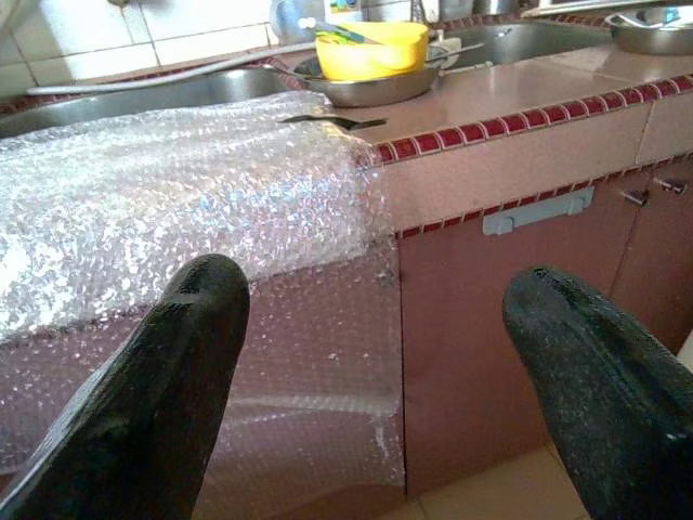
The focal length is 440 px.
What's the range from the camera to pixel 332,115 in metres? around 0.361 m
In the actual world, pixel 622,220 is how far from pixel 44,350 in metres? around 0.584 m
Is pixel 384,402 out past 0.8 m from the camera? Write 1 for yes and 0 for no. 0
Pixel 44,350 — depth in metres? around 0.283 m
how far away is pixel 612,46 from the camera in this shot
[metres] around 0.497 m
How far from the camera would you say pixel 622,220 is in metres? around 0.522 m
